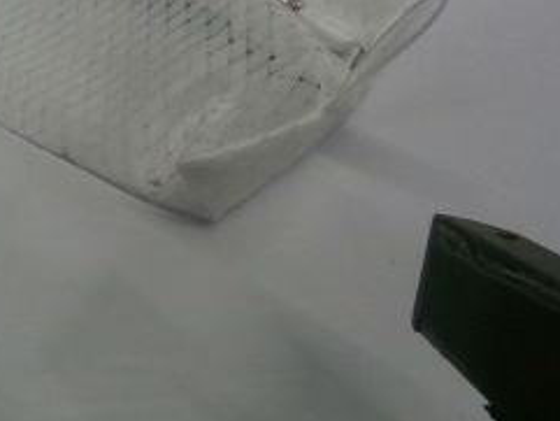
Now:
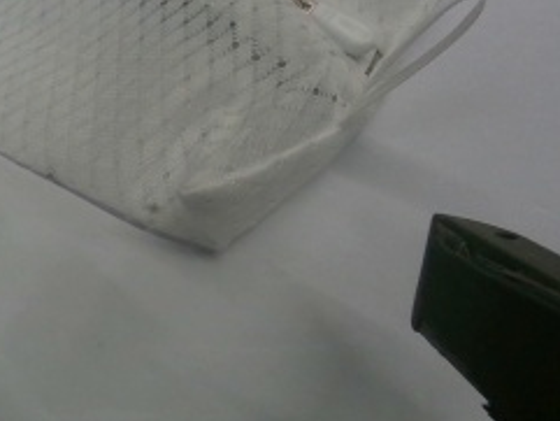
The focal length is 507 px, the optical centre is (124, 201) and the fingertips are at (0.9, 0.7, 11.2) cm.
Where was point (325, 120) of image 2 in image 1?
[310, 105]
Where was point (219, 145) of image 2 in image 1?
[215, 126]
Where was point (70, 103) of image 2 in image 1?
[84, 92]
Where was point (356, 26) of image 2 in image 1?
[341, 26]
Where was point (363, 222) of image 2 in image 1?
[348, 200]
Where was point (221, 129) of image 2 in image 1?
[217, 113]
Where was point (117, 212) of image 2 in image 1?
[123, 187]
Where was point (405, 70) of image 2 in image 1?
[379, 61]
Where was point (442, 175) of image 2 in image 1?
[423, 161]
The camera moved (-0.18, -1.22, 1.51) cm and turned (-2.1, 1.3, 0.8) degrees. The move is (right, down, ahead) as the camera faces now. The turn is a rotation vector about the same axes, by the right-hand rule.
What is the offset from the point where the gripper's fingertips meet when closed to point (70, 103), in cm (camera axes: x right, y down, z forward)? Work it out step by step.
Same point in image 1: (84, 92)
Lens distortion: small
Without the rotation = (84, 92) rotated by (2.1, -1.3, -0.8) degrees = (70, 73)
Shift in y = 73 - 103 = -30 px
Pixels from centre = 73 - 201 = -128 px
Depth = (focal length * move down - pixels from centre * move ahead) / shift = (507 * (-1.22) - (-128) * 1.51) / (-30) = (-618.54 - (-193.28)) / (-30) = -425.26 / (-30) = 14.2 cm
Right of the camera = (x - centre x) * depth / focal length = (70 - 124) * 14.2 / 507 = -1.5 cm
Down from the camera = (y - centre y) * depth / focal length = (103 - 201) * 14.2 / 507 = -2.7 cm
Offset = (right, down, depth) - fingertips = (-1.5, -2.7, 14.2) - (0.9, 0.7, 11.2) = (-2.4, -3.4, 3.0) cm
Between the fingers? no
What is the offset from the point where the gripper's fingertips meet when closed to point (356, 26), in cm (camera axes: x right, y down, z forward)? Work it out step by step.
Same point in image 1: (341, 26)
Lens distortion: small
Without the rotation = (341, 26) rotated by (2.1, -1.3, -0.8) degrees = (328, 4)
Shift in x = 328 - 356 = -28 px
Pixels from centre = 328 - 124 = 204 px
Depth = (focal length * move right - pixels from centre * move ahead) / shift = (507 * (-0.18) - 204 * 1.51) / (-28) = (-91.26 - 308.04) / (-28) = -399.3 / (-28) = 14.3 cm
Right of the camera = (x - centre x) * depth / focal length = (356 - 124) * 14.3 / 507 = 6.5 cm
Down from the camera = (y - centre y) * depth / focal length = (26 - 201) * 14.3 / 507 = -4.9 cm
Offset = (right, down, depth) - fingertips = (6.5, -4.9, 14.3) - (0.9, 0.7, 11.2) = (5.6, -5.6, 3.1) cm
Between the fingers? no
